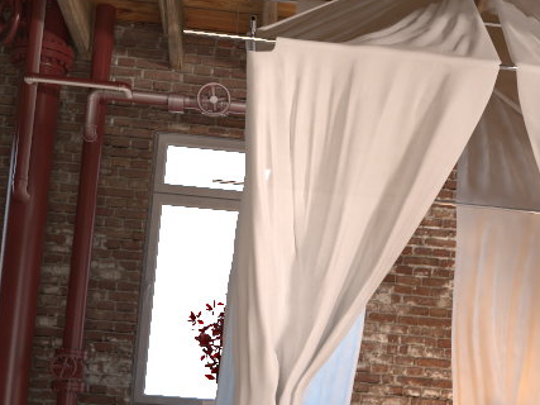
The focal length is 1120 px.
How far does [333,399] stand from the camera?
5890mm

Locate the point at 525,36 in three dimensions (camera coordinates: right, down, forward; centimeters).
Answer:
(97, -63, 426)

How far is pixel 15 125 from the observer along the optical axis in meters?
7.21

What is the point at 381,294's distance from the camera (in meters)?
7.28

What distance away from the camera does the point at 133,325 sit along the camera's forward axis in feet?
23.7

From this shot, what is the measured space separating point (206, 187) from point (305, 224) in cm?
369

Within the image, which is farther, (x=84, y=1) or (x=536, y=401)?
(x=84, y=1)

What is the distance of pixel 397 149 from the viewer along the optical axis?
3879mm

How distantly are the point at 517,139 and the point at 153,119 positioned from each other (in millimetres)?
2734

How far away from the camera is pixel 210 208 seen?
24.5 feet

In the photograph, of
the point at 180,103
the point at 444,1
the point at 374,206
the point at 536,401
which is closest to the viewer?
the point at 374,206

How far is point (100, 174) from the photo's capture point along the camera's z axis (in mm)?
7424

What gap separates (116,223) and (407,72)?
3.80m

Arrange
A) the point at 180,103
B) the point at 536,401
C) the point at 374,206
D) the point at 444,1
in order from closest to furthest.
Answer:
the point at 374,206 < the point at 444,1 < the point at 536,401 < the point at 180,103

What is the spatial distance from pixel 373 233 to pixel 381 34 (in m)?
0.83

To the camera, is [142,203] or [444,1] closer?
[444,1]

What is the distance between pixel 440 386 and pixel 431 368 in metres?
0.13

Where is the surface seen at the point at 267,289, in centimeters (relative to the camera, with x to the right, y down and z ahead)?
(-1, 29, 372)

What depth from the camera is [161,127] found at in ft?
24.6

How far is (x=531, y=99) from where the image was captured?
3.89 metres

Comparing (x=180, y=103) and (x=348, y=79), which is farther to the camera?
(x=180, y=103)

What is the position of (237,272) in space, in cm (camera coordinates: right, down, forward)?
(-11, 24, 390)

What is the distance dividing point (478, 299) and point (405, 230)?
2.31 m
